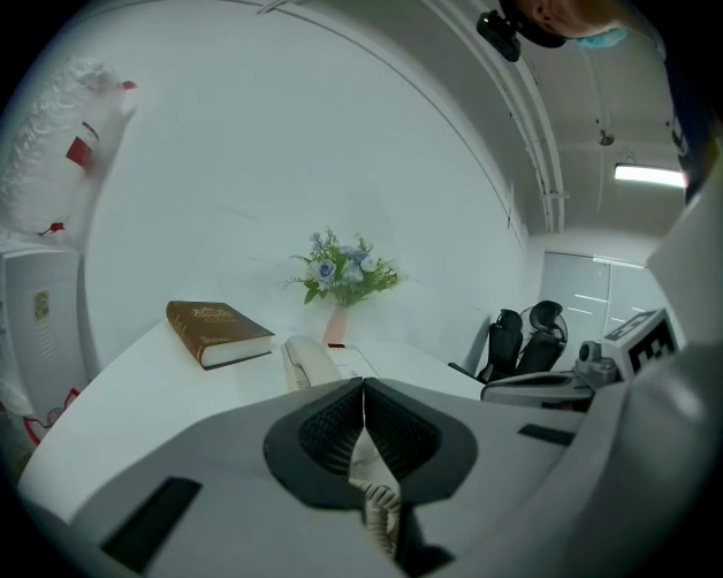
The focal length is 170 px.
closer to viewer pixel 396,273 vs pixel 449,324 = pixel 396,273
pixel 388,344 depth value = 0.71 m
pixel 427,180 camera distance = 0.77 m
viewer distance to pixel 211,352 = 0.22 m
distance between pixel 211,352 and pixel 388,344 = 0.62 m
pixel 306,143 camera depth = 0.47 m
